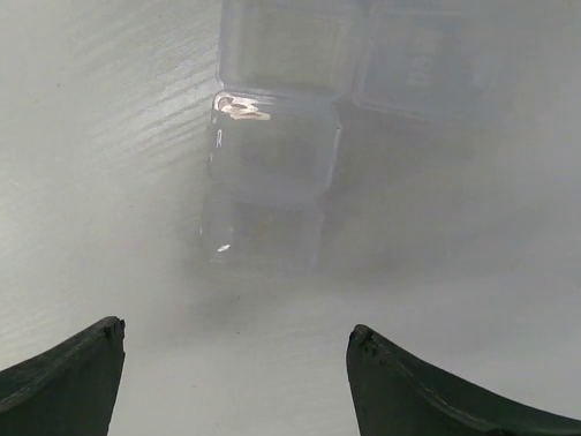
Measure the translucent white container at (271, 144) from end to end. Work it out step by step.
Actual span ~ 4.5 cm
Opposite edges: (210, 140), (336, 157)
Span in the image = sqrt((336 - 210)**2 + (157 - 140)**2) = 127 px
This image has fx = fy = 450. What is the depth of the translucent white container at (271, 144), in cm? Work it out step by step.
Depth = focal length * actual span / span in the image = 450 * 4.5 / 127 = 15.9 cm
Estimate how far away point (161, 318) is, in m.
0.195
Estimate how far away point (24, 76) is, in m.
0.160
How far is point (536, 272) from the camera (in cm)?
16.7
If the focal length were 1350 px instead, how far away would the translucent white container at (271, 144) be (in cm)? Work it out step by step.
Depth = focal length * actual span / span in the image = 1350 * 4.5 / 127 = 47.8 cm
